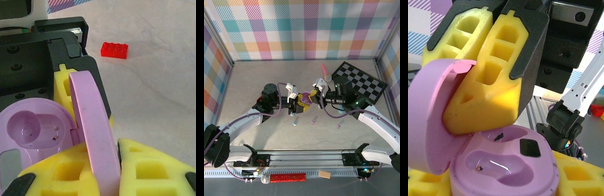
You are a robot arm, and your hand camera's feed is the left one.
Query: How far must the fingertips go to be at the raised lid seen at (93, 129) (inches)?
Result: roughly 1.2 inches
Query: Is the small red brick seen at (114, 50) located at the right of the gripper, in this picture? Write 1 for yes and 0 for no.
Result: 1
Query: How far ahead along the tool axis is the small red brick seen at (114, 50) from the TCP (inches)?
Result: roughly 16.2 inches
